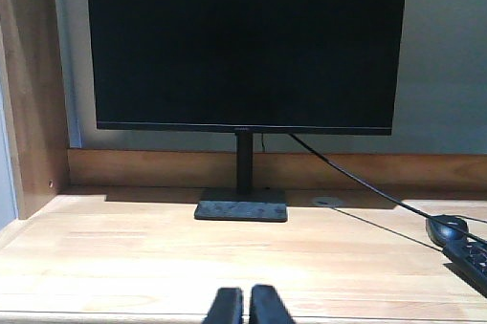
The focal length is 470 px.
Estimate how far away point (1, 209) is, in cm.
86.5
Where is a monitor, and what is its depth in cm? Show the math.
Pixel: (247, 54)
Opposite edges: (95, 104), (393, 104)
Size in pixels = 393 - 95 = 298 px
Physical size ≈ 53.3 cm
Distance from the camera = focal length * physical size / size in pixels = 470 * 53.3 / 298 = 84.1 cm
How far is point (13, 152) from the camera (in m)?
0.807
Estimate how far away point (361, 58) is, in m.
0.822
